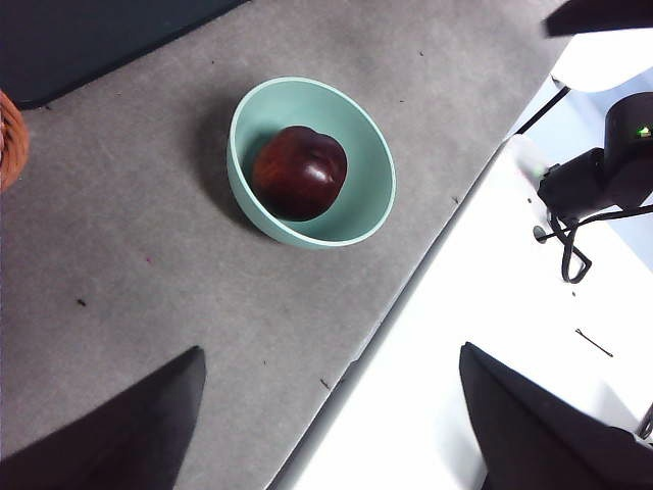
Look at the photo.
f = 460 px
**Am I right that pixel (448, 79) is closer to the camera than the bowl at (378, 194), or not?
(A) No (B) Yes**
A

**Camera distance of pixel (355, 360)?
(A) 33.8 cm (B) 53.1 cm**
A

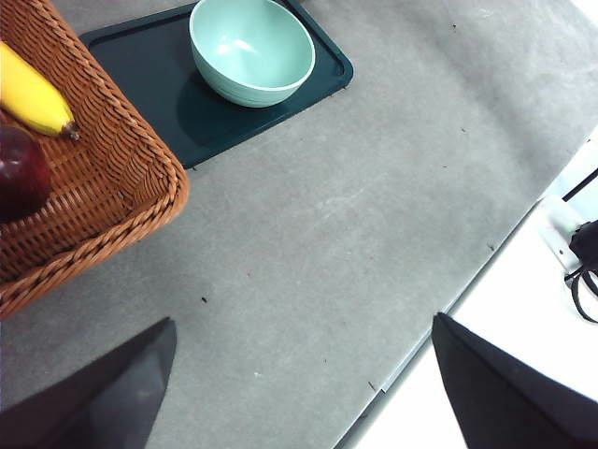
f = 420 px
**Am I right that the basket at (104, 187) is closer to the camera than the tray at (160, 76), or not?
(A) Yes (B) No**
A

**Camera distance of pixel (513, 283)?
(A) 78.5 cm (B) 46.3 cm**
B

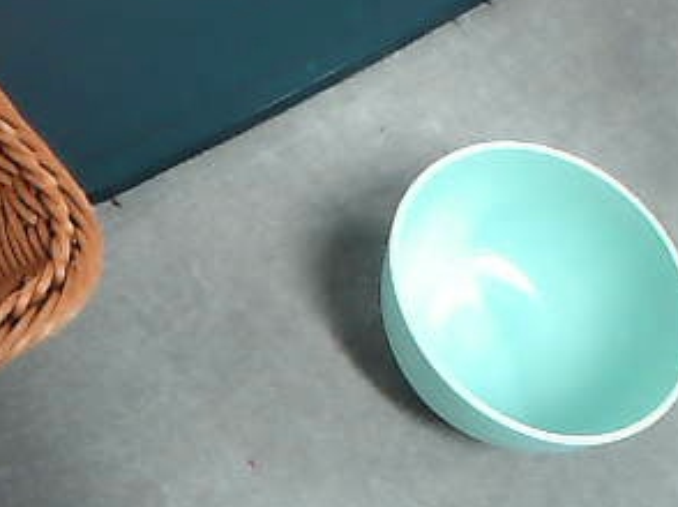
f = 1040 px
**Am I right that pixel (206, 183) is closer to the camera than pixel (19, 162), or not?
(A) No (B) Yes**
A

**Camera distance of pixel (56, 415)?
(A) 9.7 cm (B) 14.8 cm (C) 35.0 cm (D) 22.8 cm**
C

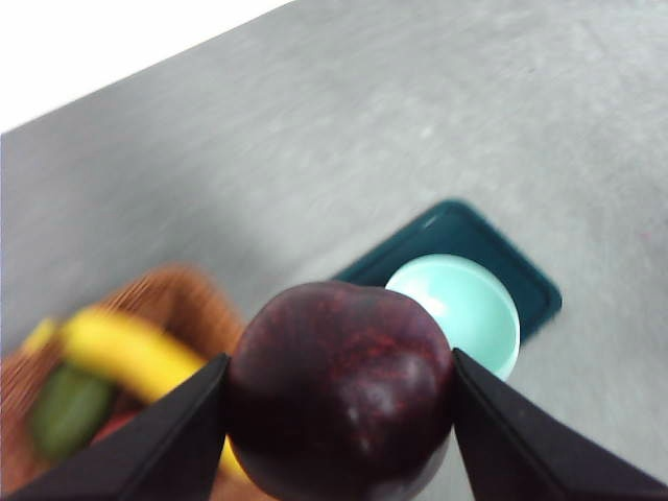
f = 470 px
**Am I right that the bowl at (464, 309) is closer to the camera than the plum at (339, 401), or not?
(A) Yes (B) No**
B

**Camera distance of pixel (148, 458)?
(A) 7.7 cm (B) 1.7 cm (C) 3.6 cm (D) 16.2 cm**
A

